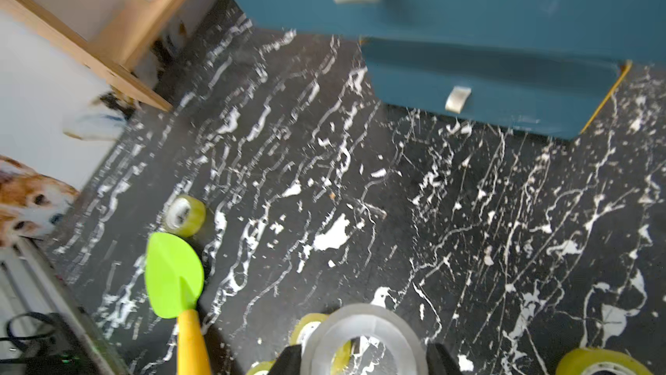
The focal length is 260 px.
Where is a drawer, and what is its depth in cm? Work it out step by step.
Position in the image: (539, 94)
Edges: (370, 77), (604, 102)
Size in the image = sqrt((604 - 370)**2 + (102 - 77)**2) = 235 px
Real size ~ 18.2 cm
Distance = focal length * real size / size in the image = 260 * 18.2 / 235 = 20.1 cm
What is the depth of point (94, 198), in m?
0.412
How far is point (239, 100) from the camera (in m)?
0.379
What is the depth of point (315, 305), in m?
0.239
